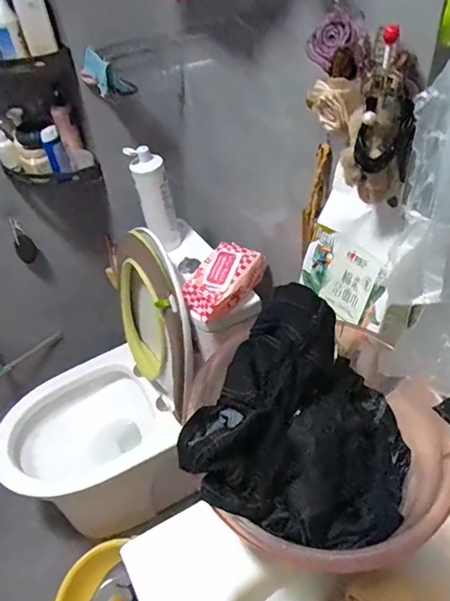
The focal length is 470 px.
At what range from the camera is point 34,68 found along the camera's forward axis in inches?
43.50

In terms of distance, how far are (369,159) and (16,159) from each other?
1.017 meters

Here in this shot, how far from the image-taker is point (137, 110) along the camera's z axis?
108.2 centimetres

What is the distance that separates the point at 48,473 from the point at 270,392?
38.61 inches

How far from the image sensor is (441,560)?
1.951ft

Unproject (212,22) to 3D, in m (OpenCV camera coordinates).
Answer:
(-0.025, -0.550, 0.931)

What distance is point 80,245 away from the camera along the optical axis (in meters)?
1.730

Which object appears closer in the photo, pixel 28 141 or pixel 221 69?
pixel 221 69

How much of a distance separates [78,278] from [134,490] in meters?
0.906

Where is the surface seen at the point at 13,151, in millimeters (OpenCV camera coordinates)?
(-558, -392, 1241)

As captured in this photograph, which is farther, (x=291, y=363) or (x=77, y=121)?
(x=77, y=121)

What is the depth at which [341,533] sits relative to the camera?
1.757ft

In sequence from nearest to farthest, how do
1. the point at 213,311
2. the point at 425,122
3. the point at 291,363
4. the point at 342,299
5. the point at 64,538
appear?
the point at 425,122 → the point at 291,363 → the point at 342,299 → the point at 213,311 → the point at 64,538

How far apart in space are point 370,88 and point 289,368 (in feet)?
1.139

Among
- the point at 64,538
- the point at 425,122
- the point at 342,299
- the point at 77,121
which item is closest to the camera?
the point at 425,122

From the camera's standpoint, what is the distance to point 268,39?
3.076 feet

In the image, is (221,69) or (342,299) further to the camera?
(221,69)

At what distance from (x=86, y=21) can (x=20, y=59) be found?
188 millimetres

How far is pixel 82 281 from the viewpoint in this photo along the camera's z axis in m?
1.838

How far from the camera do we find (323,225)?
741mm

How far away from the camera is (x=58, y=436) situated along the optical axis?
1320mm

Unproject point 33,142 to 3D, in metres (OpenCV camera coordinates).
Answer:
(-0.500, -0.413, 1.229)

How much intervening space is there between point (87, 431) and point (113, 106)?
881 mm
